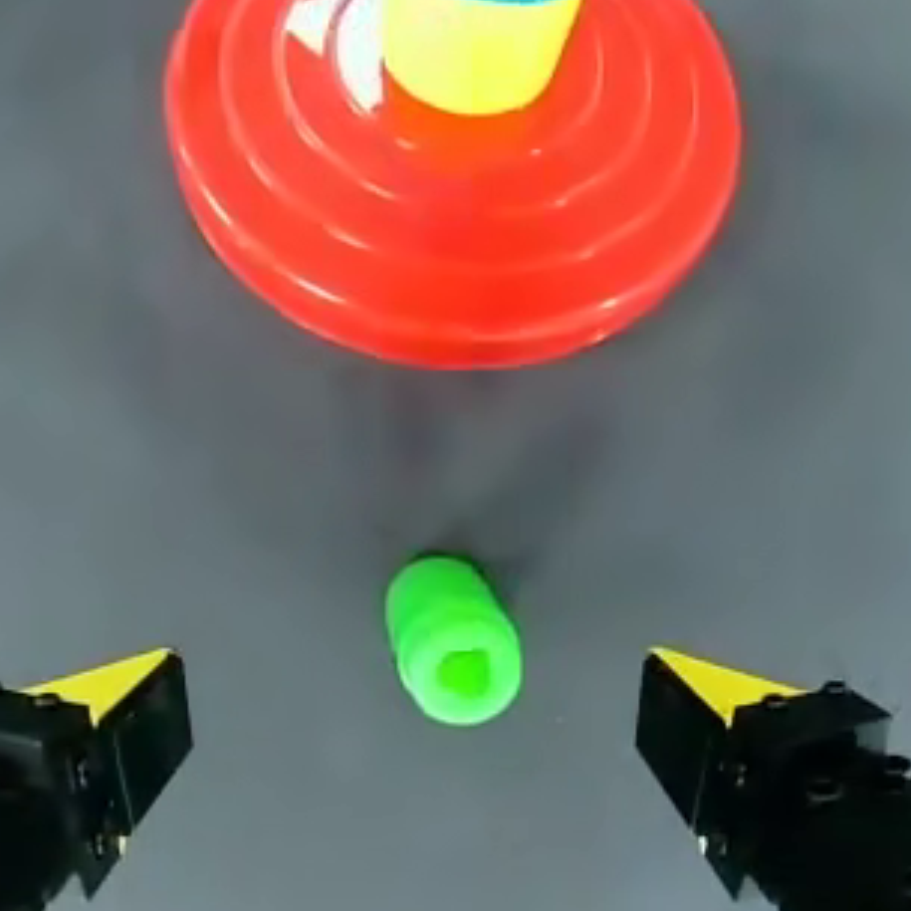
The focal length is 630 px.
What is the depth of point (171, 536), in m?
0.162
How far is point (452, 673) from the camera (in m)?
0.116
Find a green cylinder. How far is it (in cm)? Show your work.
Position in the image: (455, 640)
Edges: (396, 658), (510, 620)
Size in pixels = √((510 − 396)² + (658 − 620)²) = 120 px
Physical size ≈ 2.3 cm
Distance = focal length × physical size ÷ size in pixels = 630 × 2.3 ÷ 120 = 12.1 cm
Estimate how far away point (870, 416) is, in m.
0.180
